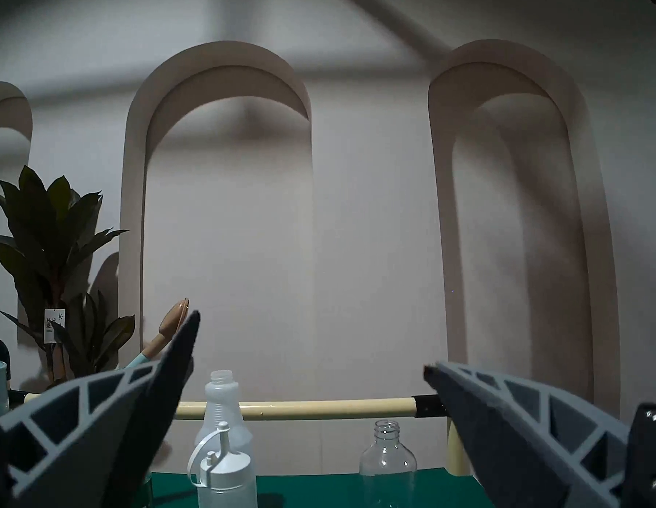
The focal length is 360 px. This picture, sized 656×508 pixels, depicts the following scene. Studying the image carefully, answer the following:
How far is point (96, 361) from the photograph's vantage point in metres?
1.223

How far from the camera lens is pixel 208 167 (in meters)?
1.621

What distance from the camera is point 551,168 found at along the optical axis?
1681 mm

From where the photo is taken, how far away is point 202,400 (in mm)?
1472

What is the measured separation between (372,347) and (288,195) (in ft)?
2.513

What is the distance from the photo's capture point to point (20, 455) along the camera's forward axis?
5.7 centimetres

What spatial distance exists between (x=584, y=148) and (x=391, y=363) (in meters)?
1.366

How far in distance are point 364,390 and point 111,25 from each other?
2.022 metres

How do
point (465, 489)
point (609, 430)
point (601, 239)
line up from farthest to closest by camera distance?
point (601, 239) > point (465, 489) > point (609, 430)

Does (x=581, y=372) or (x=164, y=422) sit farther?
(x=581, y=372)

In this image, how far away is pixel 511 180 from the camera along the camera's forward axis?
5.461 feet

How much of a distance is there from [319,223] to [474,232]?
0.737 m

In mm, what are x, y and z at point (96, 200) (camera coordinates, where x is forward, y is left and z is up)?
(1185, 825, 197)

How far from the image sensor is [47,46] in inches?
58.14

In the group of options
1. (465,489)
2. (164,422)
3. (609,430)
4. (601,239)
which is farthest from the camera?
(601,239)

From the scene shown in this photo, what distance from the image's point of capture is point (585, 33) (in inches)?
62.99

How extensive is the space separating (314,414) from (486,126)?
1.669 m

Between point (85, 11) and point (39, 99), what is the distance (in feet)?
1.716

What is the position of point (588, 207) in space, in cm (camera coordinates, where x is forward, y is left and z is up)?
(158.2, -123.2, 22.4)

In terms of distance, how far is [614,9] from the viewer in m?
1.645

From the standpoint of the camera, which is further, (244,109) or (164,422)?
(244,109)

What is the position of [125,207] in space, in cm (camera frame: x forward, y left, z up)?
(142.3, 85.3, 19.9)

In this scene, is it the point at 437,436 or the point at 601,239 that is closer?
the point at 437,436
